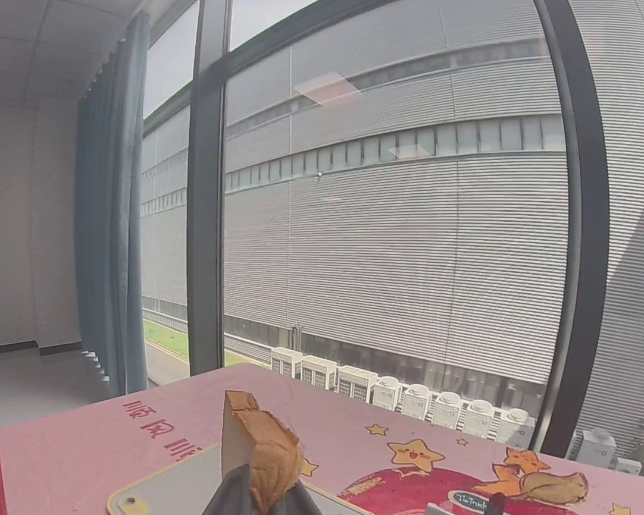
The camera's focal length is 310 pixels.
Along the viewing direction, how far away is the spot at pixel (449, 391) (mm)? 737 mm from the camera.
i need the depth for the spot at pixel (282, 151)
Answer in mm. It's about 1095 mm away.
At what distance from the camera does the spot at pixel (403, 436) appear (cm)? Around 42.7 cm.
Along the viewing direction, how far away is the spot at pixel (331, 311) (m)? Somewhere near 0.965 m.
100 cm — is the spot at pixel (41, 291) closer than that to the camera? no
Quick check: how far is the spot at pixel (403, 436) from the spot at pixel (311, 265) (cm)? That's roughly 65.9 cm.
